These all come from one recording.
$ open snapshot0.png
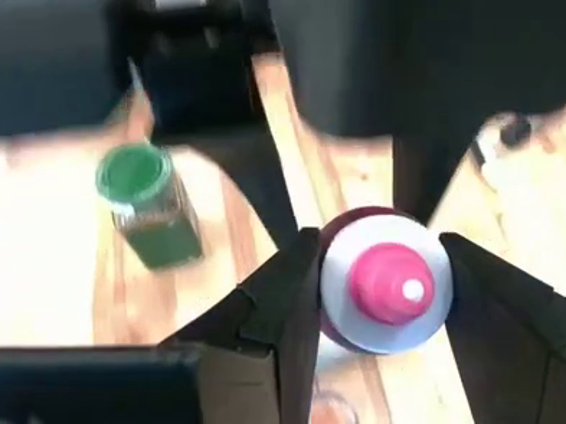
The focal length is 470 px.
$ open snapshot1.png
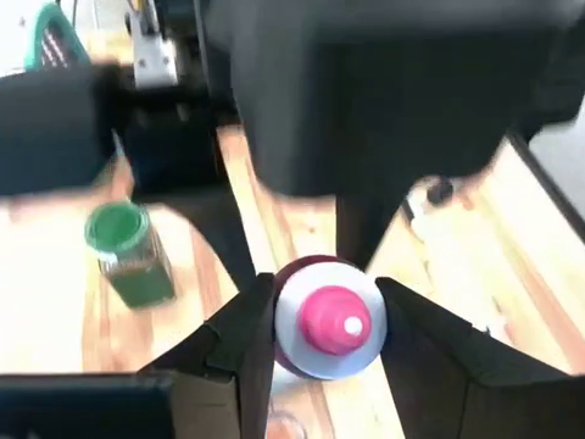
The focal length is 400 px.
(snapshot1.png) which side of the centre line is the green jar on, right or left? left
